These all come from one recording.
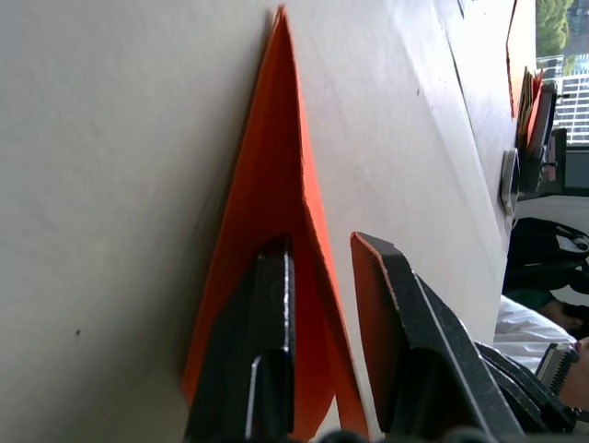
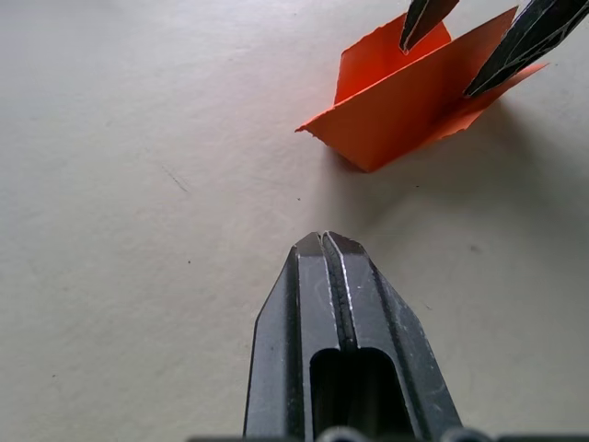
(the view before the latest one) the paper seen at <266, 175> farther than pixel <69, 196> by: 2.5 cm.
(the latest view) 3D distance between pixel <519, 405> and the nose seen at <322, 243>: 8.7 cm.
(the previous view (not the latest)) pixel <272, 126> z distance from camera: 8.9 cm.
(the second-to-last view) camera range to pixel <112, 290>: 7.0 cm.
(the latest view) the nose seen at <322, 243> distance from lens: 8.2 cm.
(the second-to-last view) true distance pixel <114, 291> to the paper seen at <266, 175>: 4.1 cm.
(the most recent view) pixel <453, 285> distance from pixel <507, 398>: 3.9 cm.
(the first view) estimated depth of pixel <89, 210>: 6.5 cm.
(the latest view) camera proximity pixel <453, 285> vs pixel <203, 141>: Pixel <453, 285>.
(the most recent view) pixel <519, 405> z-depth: 11.0 cm.
